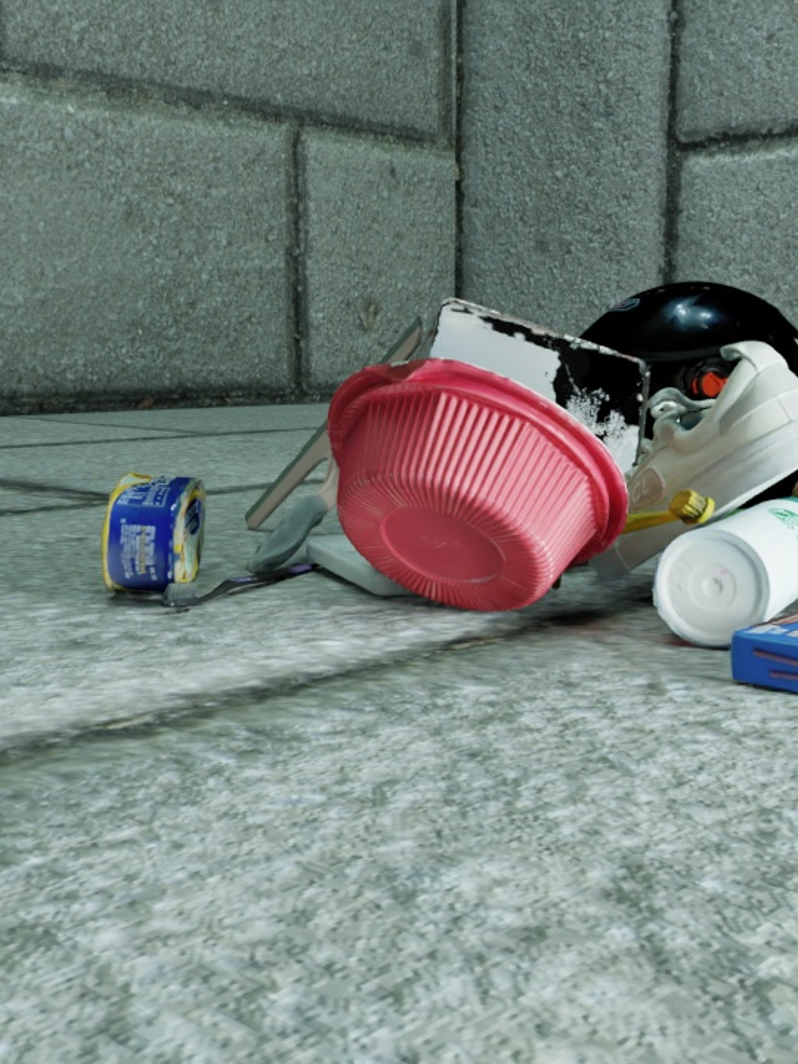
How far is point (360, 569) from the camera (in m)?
0.927
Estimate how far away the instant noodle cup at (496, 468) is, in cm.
80.3
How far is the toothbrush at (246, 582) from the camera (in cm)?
90.2
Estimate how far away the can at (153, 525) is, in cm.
90.6
